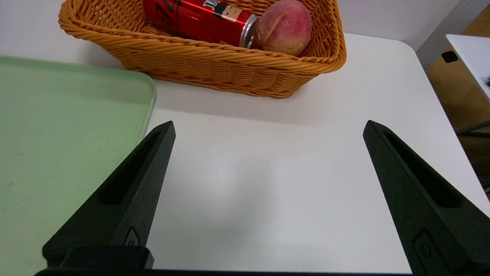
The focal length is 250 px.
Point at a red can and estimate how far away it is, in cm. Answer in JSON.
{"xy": [199, 19], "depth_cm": 32.4}
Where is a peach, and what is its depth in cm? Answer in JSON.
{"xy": [285, 26], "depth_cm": 29.8}
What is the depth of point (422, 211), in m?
0.080
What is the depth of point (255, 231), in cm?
24.1
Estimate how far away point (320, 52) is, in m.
0.300
